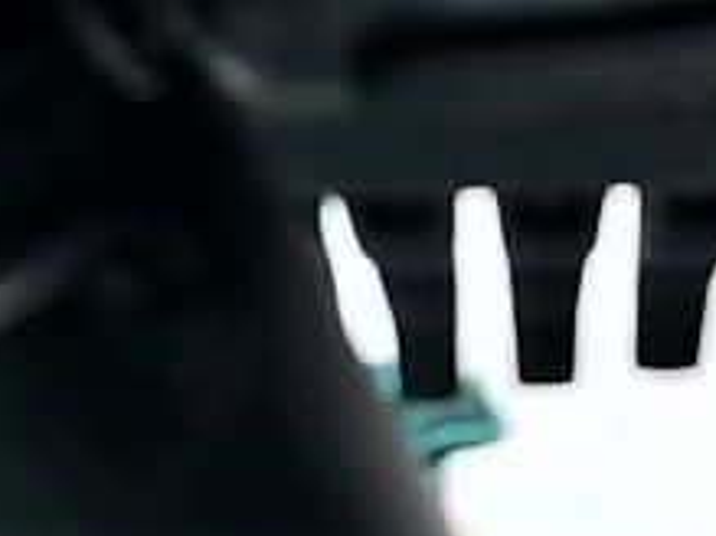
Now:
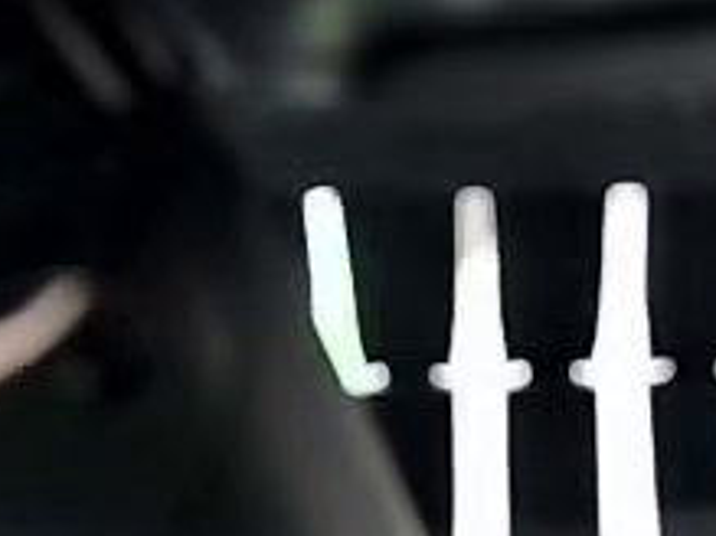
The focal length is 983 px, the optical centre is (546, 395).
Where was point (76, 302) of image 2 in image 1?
moved
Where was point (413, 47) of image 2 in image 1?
on the gripper
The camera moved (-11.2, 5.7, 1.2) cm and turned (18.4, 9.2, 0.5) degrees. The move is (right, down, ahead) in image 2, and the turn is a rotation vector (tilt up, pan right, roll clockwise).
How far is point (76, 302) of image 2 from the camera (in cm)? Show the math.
Match in image 1: it moved, so can't triangulate
Depth ≈ 5.1 cm
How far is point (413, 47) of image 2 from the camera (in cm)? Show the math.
Match in image 1: it moves with the camera, so can't triangulate
Depth ≈ 5.8 cm
